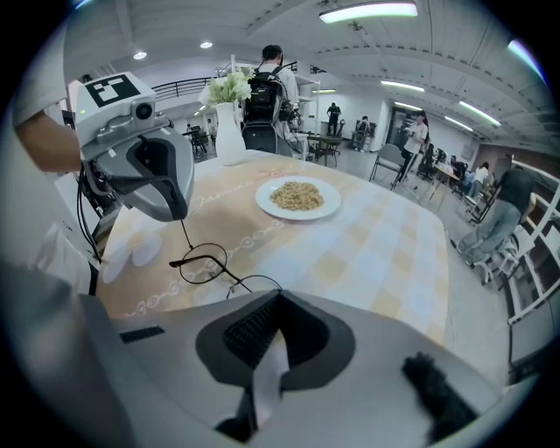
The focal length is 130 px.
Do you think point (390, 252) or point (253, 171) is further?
point (253, 171)

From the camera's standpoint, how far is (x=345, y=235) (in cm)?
17.0

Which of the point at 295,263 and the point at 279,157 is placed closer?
the point at 295,263

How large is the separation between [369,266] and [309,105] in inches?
136.89

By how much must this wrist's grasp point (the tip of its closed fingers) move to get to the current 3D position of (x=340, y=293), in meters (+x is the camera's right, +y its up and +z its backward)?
(0.063, -0.015, -0.007)

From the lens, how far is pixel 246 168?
386mm

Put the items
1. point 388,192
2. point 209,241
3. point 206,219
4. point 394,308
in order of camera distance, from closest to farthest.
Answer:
point 394,308 → point 209,241 → point 206,219 → point 388,192

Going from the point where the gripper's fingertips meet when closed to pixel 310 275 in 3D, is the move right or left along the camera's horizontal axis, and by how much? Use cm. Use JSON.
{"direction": "right", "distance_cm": 3.5}

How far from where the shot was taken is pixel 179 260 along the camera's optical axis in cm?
14.1

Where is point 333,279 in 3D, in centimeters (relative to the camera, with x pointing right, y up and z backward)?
(5.2, -5.7, -12.5)

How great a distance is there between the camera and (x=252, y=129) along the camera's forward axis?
0.837 metres

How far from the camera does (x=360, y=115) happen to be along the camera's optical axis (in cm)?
340.0

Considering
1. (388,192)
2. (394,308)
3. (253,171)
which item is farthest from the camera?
(253,171)

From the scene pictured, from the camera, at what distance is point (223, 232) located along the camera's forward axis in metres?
0.180

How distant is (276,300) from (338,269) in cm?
7.6

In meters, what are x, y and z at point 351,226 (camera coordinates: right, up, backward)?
(0.101, -0.003, -0.183)

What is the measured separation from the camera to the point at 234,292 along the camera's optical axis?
0.384 feet

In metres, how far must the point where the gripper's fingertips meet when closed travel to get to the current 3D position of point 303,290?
0.031

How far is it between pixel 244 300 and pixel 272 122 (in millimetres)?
1103

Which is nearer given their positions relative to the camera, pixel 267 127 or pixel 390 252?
pixel 390 252

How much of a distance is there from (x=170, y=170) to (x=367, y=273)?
0.218m

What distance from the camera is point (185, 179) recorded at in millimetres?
93

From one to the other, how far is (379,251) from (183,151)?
0.254m

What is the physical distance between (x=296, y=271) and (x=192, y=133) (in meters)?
4.641

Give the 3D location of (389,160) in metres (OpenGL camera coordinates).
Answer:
(1.767, 1.064, -1.700)

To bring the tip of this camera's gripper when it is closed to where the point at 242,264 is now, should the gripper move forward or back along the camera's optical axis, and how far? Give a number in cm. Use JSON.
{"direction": "forward", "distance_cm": 3.5}

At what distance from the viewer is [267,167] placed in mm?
383
